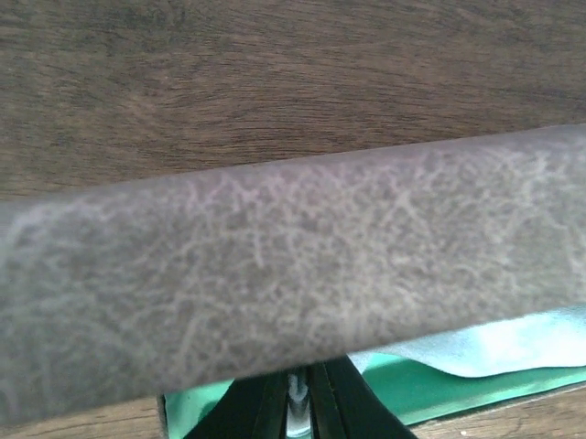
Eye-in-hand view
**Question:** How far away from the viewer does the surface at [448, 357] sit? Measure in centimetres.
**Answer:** It's 11.7 cm away.

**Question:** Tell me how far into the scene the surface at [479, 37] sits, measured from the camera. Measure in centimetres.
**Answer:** 12.4 cm or so.

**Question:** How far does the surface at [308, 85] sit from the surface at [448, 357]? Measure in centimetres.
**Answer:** The distance is about 10.0 cm.

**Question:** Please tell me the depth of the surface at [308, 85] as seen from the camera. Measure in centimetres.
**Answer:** I'd estimate 11.5 cm.

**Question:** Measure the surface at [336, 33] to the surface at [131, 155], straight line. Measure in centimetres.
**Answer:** Looks like 7.6 cm.

